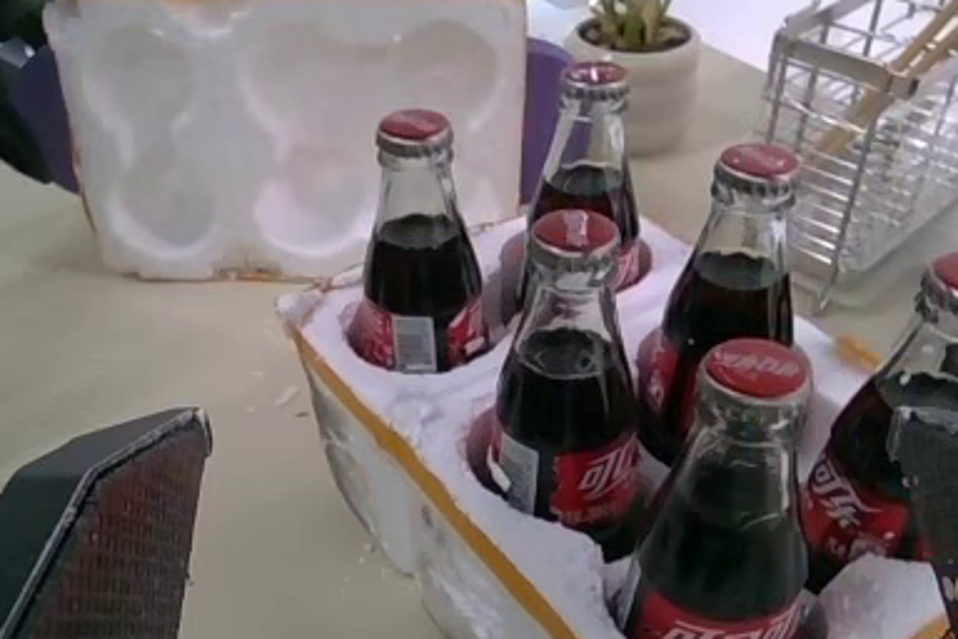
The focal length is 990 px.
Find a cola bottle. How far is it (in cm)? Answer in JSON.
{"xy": [417, 318], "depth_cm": 37.8}
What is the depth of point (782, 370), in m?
0.24
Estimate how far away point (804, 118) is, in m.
0.54
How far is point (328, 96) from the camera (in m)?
0.53
